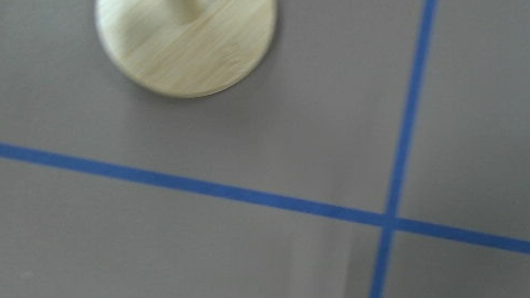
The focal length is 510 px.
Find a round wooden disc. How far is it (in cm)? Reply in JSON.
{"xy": [201, 57], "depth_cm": 37.7}
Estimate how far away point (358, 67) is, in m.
0.396
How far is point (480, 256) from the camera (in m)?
0.397
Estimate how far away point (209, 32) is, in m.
0.379
